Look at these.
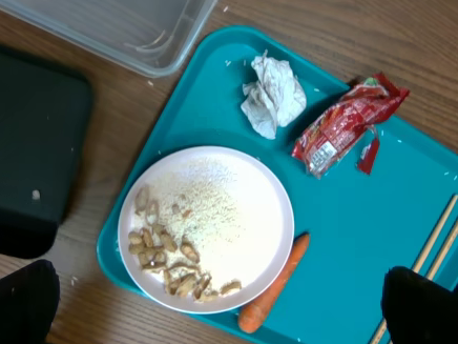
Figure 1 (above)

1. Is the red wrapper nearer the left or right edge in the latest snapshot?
right
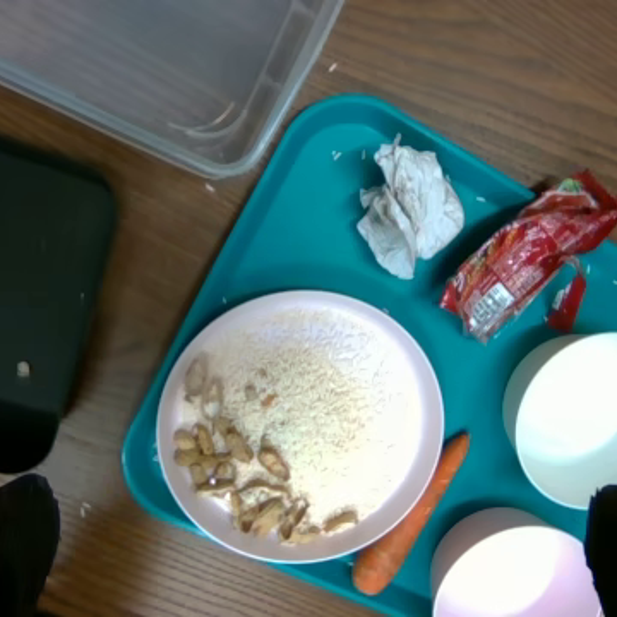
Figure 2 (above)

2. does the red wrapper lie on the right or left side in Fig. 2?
right
